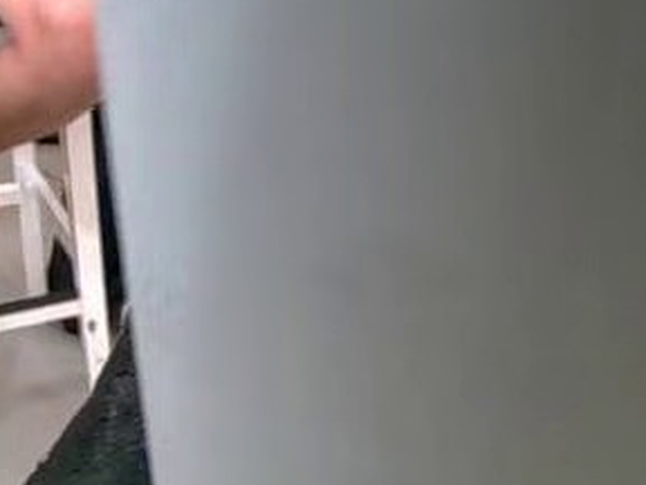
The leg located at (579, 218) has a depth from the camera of 48 mm.
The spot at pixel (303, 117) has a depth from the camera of 50 mm.
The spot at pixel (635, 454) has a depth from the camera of 54 mm.
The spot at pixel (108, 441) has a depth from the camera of 72 mm.
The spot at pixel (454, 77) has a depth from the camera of 47 mm.
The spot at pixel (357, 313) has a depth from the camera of 54 mm.
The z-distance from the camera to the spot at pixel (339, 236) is 52 mm.
